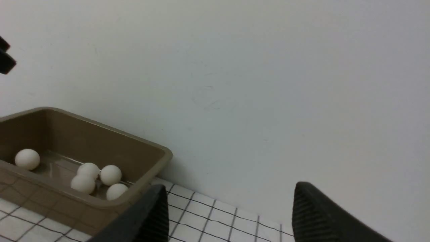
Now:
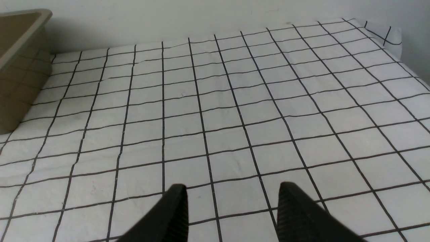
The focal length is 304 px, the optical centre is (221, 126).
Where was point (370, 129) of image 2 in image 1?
out of view
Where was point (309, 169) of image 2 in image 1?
out of view
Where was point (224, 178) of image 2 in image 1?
out of view
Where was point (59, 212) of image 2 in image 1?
out of view
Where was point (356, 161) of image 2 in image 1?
out of view
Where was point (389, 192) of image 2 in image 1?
out of view
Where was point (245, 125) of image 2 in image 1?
hidden
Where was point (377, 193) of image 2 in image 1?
out of view
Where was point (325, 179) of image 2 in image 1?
out of view
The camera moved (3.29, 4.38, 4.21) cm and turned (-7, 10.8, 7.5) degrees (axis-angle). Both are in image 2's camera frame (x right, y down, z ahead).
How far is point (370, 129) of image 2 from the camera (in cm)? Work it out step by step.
In image 1: out of view, so can't triangulate
Depth: about 36.8 cm
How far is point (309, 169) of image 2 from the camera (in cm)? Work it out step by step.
In image 1: out of view, so can't triangulate
Depth: about 32.8 cm
